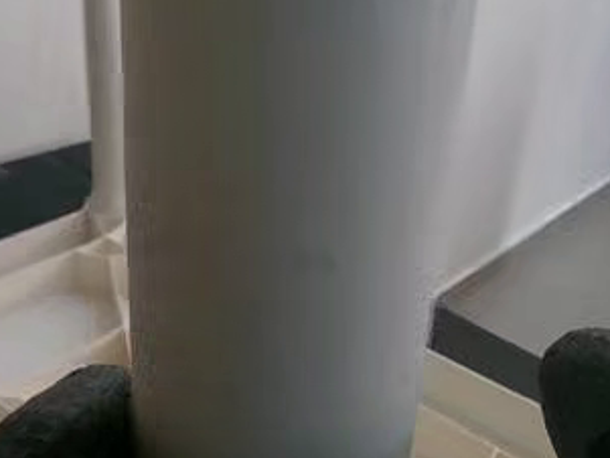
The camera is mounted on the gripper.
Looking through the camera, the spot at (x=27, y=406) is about 86 mm away.
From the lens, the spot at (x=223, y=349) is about 74 mm away.
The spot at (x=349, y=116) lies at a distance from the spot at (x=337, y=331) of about 19 mm.
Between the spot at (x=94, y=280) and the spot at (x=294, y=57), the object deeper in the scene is the spot at (x=94, y=280).
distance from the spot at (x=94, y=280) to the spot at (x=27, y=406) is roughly 492 mm
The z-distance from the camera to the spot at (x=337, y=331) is 74 mm.
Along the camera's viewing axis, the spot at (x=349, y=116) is 68 mm out.
